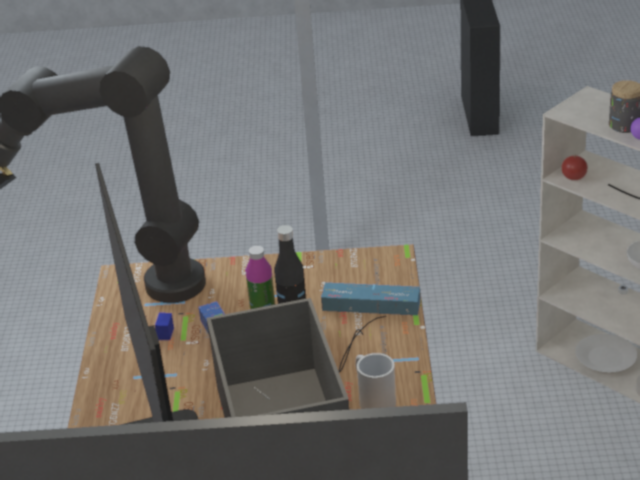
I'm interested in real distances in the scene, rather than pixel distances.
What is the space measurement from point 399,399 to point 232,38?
11.654ft

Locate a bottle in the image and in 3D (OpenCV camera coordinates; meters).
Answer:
(288,269), at (-0.062, 0.058, 2.546)

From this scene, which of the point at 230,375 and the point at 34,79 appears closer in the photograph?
the point at 230,375

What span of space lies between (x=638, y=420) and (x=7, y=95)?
1.926 metres

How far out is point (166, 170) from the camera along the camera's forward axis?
8.527ft

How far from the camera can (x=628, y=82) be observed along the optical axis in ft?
10.609

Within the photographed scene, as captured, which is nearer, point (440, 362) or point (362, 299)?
point (362, 299)

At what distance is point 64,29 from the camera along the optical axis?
5.939 metres

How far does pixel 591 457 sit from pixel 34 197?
2.313m

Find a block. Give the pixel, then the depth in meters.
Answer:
(164, 326), 2.612 meters

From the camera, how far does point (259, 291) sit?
2.630m

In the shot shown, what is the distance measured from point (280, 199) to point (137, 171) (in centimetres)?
201.1

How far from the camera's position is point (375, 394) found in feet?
7.782

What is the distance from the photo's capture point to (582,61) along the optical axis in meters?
5.319

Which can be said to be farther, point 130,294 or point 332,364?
point 332,364

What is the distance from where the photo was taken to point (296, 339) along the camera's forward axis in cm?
247.2

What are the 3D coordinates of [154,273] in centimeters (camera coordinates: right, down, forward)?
(-35.6, 7.2, 277.1)

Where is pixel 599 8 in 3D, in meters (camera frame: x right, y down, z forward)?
(1.243, -1.029, 5.730)

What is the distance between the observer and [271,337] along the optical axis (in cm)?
245.5
